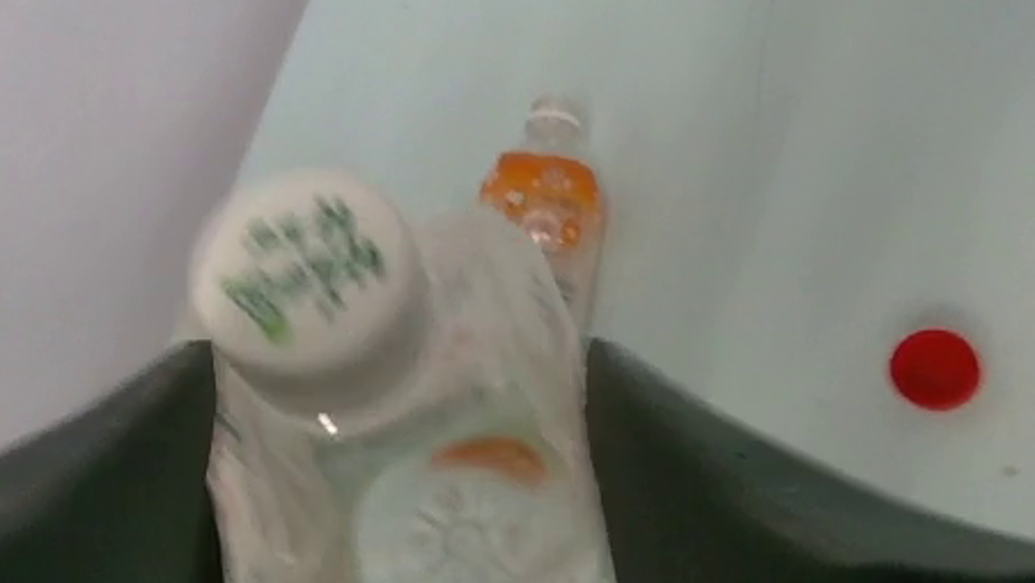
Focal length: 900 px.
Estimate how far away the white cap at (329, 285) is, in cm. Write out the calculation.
Real size ≈ 3.1 cm
Opposite edges: (204, 334), (416, 252)
Size in the image = sqrt((416 - 204)^2 + (334 - 252)^2) = 227 px
Depth = focal length * real size / size in the image = 900 * 3.1 / 227 = 12.3 cm
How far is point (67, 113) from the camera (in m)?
0.71
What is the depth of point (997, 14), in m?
0.40
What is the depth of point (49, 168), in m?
0.71
